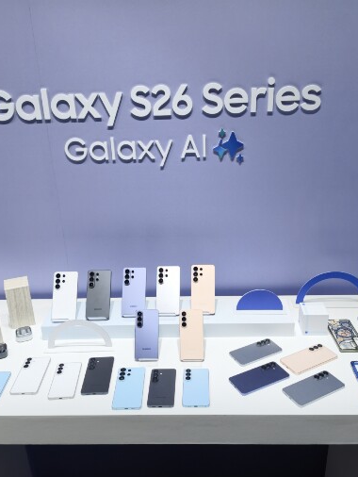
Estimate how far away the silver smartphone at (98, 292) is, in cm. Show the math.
Edges: (99, 269), (97, 320)
Real size across the line of sight: about 17.0 cm
Size in pixels = sqrt((99 - 97)^2 + (320 - 269)^2) = 51 px
Focal length: about 470 px
Distance = focal length * real size / size in pixels = 470 * 17.0 / 51 = 156.7 cm
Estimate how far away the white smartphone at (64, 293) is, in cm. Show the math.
Edges: (65, 271), (63, 322)
Real size across the line of sight: about 16.9 cm
Size in pixels = sqrt((65 - 63)^2 + (322 - 271)^2) = 51 px
Distance = focal length * real size / size in pixels = 470 * 16.9 / 51 = 155.7 cm
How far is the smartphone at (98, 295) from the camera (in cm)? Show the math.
Edges: (99, 269), (97, 320)
Real size across the line of sight: about 17.0 cm
Size in pixels = sqrt((99 - 97)^2 + (320 - 269)^2) = 51 px
Distance = focal length * real size / size in pixels = 470 * 17.0 / 51 = 156.7 cm
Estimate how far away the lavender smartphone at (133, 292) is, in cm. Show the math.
Edges: (134, 267), (133, 317)
Real size across the line of sight: about 16.8 cm
Size in pixels = sqrt((134 - 133)^2 + (317 - 267)^2) = 50 px
Distance = focal length * real size / size in pixels = 470 * 16.8 / 50 = 157.9 cm
